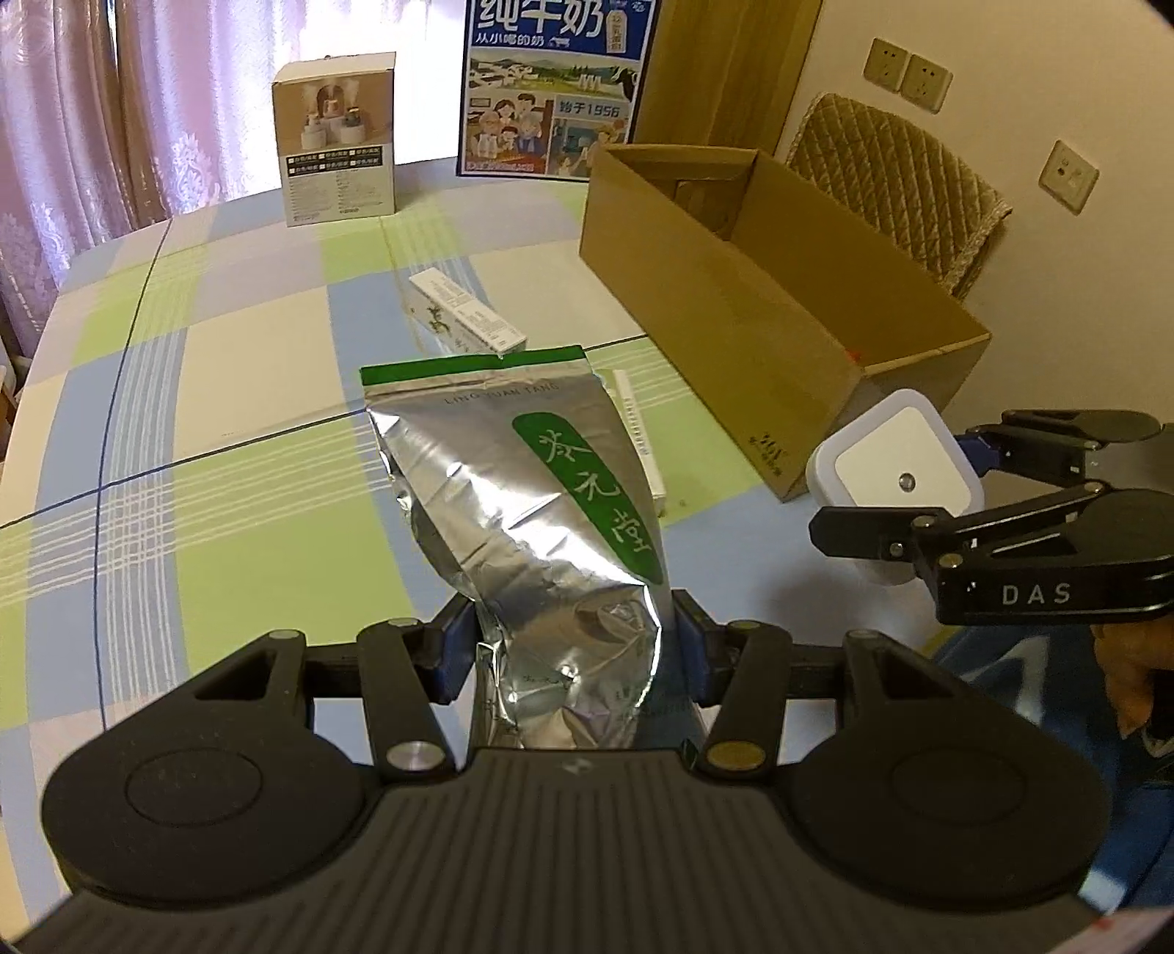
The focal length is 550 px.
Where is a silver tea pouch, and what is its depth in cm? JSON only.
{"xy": [515, 472], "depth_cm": 13.1}
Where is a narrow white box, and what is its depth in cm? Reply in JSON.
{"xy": [462, 323], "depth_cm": 39.9}
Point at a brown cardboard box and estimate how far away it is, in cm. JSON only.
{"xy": [789, 312], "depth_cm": 31.1}
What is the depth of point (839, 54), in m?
0.714
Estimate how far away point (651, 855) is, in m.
0.045
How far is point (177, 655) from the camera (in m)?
0.247
